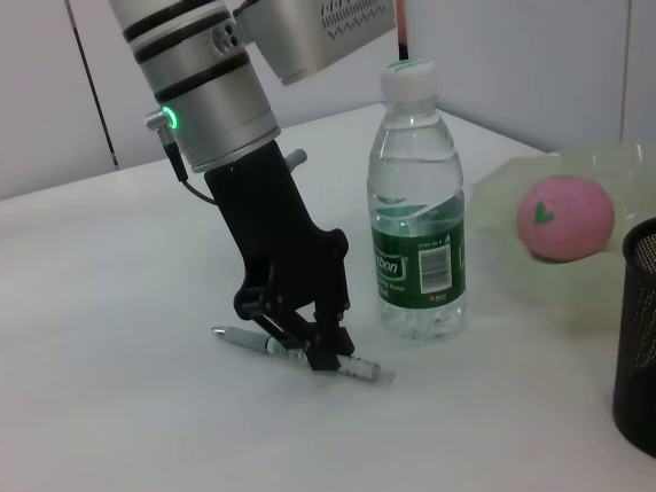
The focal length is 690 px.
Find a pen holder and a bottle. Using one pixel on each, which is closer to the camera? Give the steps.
Pen holder: pixel (634, 401), depth ≈ 35.3 cm
Bottle: pixel (415, 174), depth ≈ 41.3 cm
Depths: 35.3 < 41.3
Answer: pen holder
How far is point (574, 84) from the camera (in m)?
0.67
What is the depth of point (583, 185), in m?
0.51
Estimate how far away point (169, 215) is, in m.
0.73
